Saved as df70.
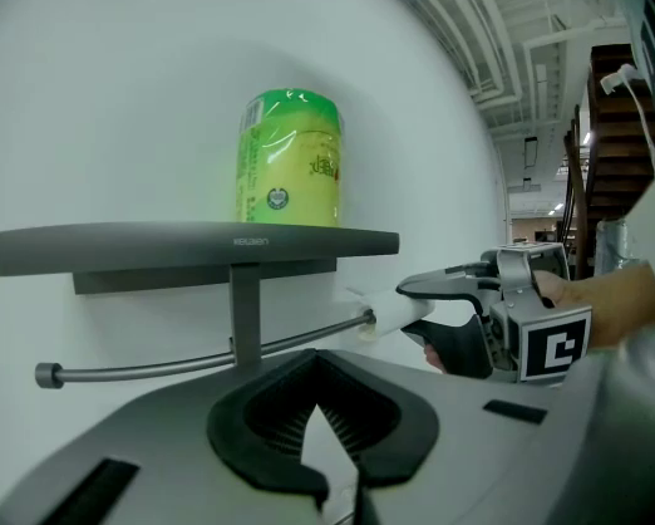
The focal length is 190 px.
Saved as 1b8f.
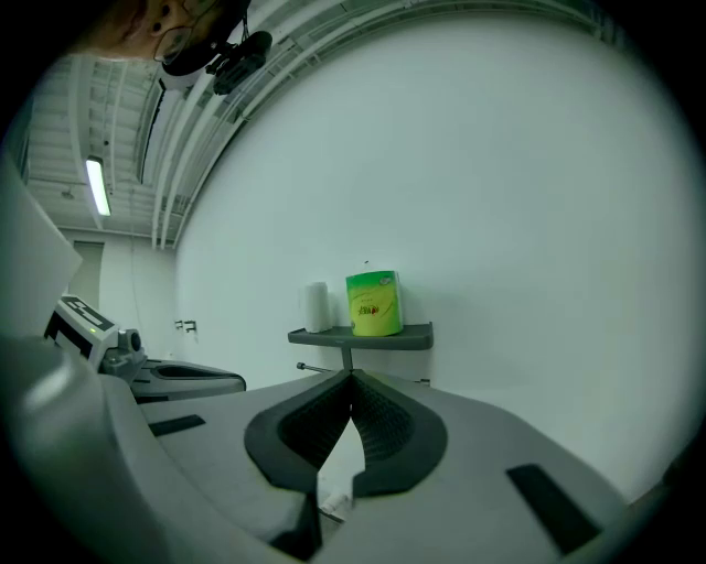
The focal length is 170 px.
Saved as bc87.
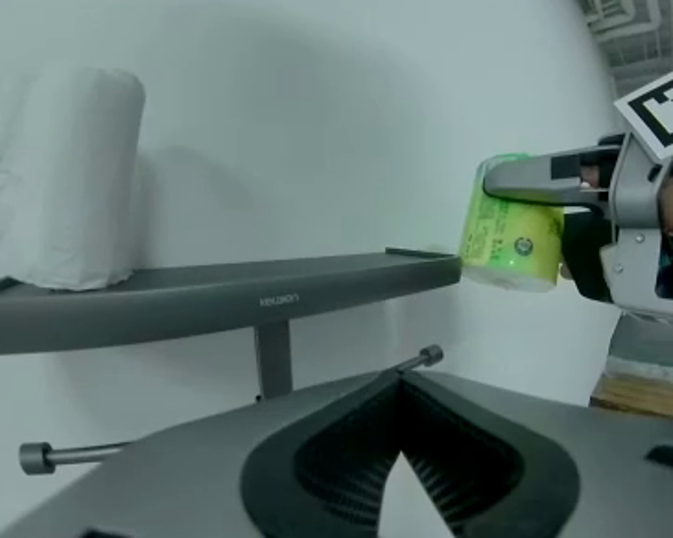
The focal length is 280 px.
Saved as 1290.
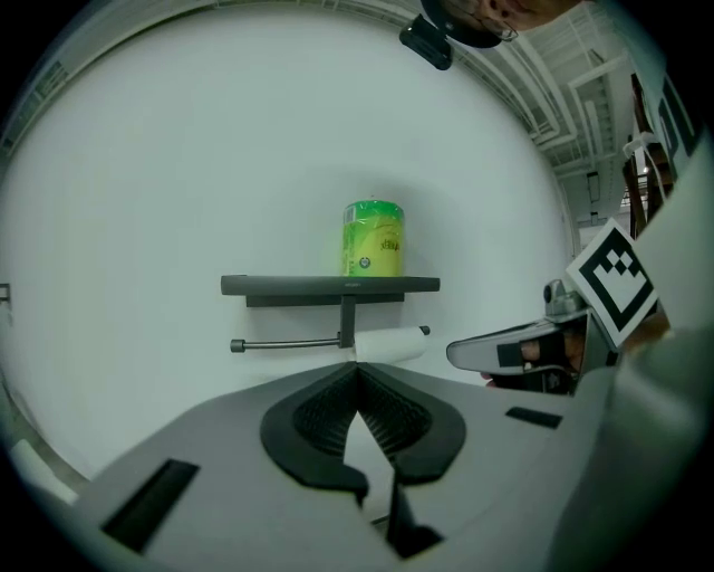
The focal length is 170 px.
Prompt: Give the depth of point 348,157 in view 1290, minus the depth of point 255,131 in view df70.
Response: 17.1 cm.

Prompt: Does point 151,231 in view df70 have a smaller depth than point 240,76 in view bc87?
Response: Yep.

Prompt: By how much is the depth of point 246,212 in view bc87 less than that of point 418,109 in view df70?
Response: 17.5 cm.

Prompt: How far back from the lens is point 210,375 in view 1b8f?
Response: Roughly 12.5 cm.

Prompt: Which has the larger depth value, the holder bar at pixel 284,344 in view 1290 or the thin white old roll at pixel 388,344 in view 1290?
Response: The thin white old roll.

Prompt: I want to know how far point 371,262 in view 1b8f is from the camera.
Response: Roughly 34.9 cm.

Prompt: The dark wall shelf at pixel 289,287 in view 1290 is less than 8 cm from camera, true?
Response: Nope.

